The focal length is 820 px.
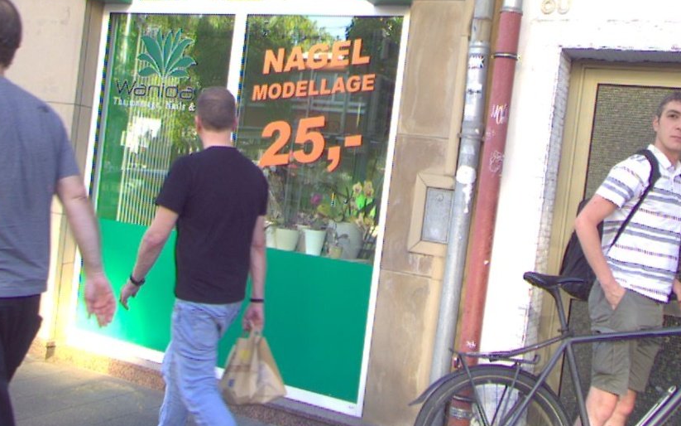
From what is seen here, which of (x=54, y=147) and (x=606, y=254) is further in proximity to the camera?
(x=606, y=254)

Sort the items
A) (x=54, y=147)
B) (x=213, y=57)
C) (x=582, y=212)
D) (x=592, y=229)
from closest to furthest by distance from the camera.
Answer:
(x=54, y=147) < (x=592, y=229) < (x=582, y=212) < (x=213, y=57)

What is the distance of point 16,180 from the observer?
2.48 m

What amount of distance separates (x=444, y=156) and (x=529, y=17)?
2.70ft

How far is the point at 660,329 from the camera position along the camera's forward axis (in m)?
3.72

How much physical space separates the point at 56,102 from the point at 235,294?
1.12 m

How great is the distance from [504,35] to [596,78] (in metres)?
0.59

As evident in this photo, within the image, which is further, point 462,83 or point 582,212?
point 462,83

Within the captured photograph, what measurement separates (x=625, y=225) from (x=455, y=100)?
1.10m

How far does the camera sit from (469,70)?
4323 millimetres

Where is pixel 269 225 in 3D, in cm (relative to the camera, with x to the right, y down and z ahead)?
(-32, 5, 365)

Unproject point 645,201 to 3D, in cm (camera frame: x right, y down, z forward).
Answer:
(137, -5, 368)

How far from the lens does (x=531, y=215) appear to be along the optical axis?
4.24 meters

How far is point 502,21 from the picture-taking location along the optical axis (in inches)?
170

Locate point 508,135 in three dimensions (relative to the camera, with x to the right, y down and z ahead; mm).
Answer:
(865, -386, 4206)

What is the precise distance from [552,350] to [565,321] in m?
0.20

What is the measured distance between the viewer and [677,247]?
12.2 ft

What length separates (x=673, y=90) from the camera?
414cm

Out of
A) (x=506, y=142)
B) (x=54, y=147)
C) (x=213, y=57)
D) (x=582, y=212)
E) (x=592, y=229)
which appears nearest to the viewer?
(x=54, y=147)

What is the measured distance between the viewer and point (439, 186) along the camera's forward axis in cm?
436

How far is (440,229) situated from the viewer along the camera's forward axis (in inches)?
173

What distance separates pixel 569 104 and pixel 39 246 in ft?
9.54

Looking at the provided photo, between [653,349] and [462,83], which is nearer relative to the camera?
[653,349]
